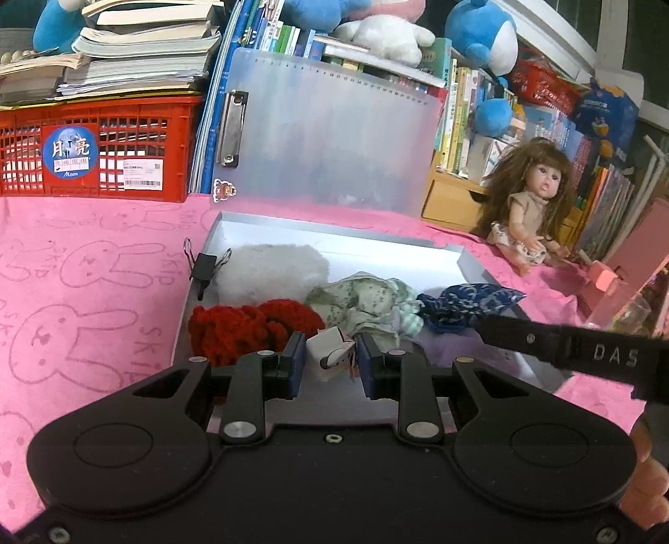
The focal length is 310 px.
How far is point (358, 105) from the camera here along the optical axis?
0.402m

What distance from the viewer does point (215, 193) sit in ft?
1.230

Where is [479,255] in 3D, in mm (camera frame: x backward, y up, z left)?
(-460, 14, -233)

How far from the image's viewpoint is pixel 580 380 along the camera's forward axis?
9.66 inches

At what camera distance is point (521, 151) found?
1.561 feet

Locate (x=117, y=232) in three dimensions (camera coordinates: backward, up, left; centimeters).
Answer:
(-28.5, 3.5, 23.9)

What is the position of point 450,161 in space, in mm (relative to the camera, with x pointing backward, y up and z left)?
(-560, 201, -231)

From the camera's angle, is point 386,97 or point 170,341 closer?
point 170,341

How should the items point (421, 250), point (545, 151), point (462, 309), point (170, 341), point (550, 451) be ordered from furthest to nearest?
point (545, 151) > point (421, 250) > point (462, 309) > point (170, 341) > point (550, 451)

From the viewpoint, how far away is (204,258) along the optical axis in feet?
0.731

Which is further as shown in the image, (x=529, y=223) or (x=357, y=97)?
(x=529, y=223)

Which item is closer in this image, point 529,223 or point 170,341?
point 170,341

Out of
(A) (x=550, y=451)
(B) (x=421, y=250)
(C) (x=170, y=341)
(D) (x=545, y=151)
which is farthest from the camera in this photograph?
(D) (x=545, y=151)

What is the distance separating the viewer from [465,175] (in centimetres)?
56.2

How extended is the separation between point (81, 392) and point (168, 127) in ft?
1.067

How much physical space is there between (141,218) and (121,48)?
0.226 meters

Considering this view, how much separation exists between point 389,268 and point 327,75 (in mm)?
268

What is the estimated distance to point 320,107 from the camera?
388mm

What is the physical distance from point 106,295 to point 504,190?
0.595 metres

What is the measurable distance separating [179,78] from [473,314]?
39.9cm

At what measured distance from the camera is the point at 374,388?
3.83 inches

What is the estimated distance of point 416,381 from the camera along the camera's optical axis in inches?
3.19

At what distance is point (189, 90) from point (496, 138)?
20.70 inches
